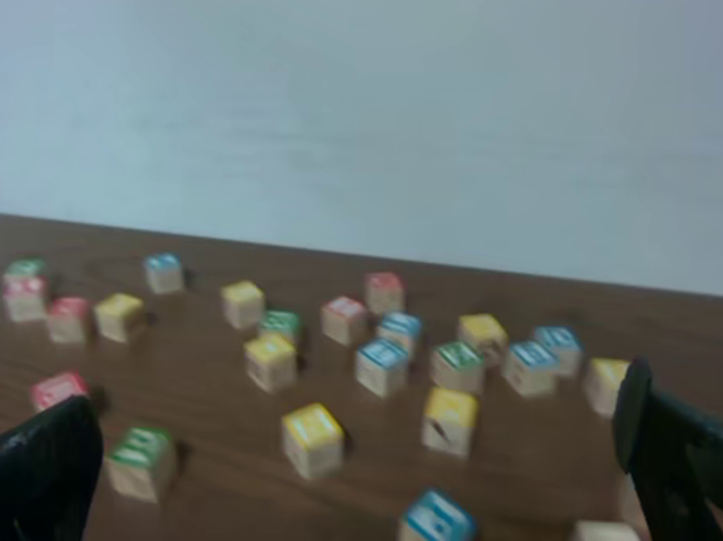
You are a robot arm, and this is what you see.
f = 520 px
which direction does the cube near [450, 413] need to be dragged to reach the red-edged block near [64, 380], right or left?
Left.

Toward which side of the frame must the cube near [450, 413] be moved to get to the yellow block near [310, 423]? Say left or right.
Left.

Assess: is the cube near [450, 413] too wide for a finger spread of 8.4 cm? (Y/N)
N.

Does the yellow block near [310, 423] measure over 5 cm across? (Y/N)
N.

